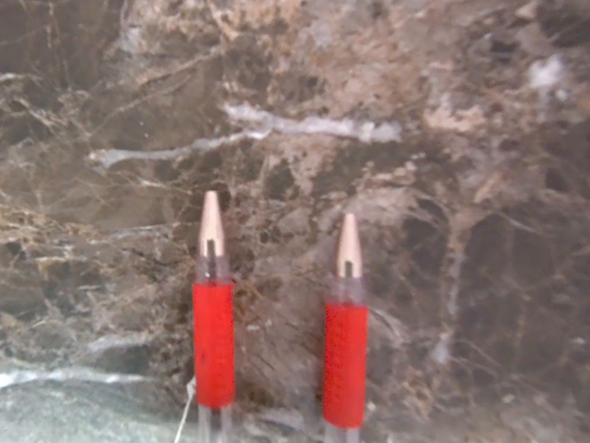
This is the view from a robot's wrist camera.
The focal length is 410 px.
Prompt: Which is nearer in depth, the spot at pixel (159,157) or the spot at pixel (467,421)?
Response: the spot at pixel (159,157)

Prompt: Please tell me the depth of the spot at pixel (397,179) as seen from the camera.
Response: 4.7 inches

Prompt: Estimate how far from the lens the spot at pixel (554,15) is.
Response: 4.9 inches

